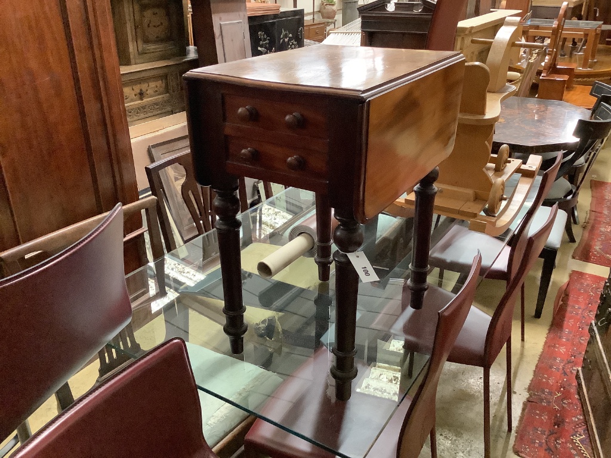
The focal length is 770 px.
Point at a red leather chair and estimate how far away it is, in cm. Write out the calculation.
Pixel: (491, 245)
Edge pixels: (441, 275), (561, 161)
Span in pixels = sqrt((561 - 441)**2 + (275 - 161)**2) = 166 px
Real span ~ 58.9 cm
Depth = focal length * real span / span in pixels = 770 * 58.9 / 166 = 273.2 cm
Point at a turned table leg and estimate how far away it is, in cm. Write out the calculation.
Pixel: (345, 304)
Edge pixels: (343, 399), (351, 212)
Span in pixels = sqrt((351 - 343)**2 + (399 - 212)**2) = 187 px
Real span ~ 43.9 cm
Depth = focal length * real span / span in pixels = 770 * 43.9 / 187 = 180.8 cm
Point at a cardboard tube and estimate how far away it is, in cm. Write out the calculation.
Pixel: (286, 255)
Edge pixels: (259, 273), (312, 237)
Span in pixels = sqrt((312 - 259)**2 + (273 - 237)**2) = 64 px
Real span ~ 17.5 cm
Depth = focal length * real span / span in pixels = 770 * 17.5 / 64 = 210.5 cm
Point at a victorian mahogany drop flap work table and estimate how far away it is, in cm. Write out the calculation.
Pixel: (326, 154)
Edge pixels: (233, 350), (377, 49)
Span in pixels = sqrt((377 - 233)**2 + (350 - 49)**2) = 334 px
Real span ~ 75.6 cm
Depth = focal length * real span / span in pixels = 770 * 75.6 / 334 = 174.3 cm
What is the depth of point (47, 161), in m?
2.40
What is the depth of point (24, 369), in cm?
163.5
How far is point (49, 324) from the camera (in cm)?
166.6
